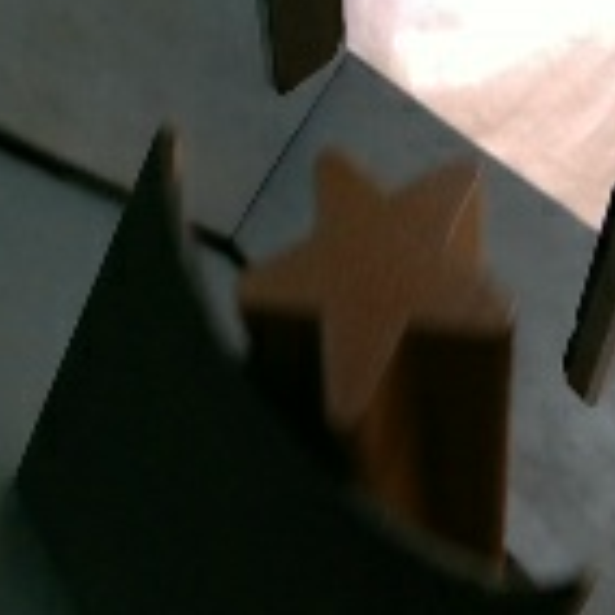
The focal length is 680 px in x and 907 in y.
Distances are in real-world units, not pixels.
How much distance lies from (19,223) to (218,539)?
209mm

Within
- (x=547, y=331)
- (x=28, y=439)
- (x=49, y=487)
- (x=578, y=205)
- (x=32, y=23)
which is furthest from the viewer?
(x=578, y=205)

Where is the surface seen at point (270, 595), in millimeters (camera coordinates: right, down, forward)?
(-6, 39, 122)

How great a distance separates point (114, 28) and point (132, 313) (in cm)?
29.6

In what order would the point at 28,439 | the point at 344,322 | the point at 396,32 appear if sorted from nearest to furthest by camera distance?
the point at 344,322
the point at 28,439
the point at 396,32

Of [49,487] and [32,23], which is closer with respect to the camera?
[49,487]

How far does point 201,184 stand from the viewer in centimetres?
45.5

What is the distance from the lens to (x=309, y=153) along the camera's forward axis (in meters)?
0.528

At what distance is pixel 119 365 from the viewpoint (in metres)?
0.158

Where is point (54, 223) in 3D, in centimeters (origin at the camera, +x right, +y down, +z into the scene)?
(-11.5, -2.9, 32.7)

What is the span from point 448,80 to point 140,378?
51.5 centimetres

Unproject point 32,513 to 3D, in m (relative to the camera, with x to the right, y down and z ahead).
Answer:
(-0.065, 0.037, 0.169)

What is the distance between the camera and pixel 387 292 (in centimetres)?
12.6

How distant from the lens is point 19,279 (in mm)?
263

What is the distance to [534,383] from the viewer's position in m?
0.377

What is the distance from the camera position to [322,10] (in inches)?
5.81

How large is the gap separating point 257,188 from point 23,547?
0.356m

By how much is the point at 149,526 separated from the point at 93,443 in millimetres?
25

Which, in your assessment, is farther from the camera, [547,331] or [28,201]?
[547,331]

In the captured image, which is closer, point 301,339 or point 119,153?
point 301,339

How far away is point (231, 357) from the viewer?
0.136m

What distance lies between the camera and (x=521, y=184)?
1.599 ft

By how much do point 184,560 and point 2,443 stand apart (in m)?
0.072
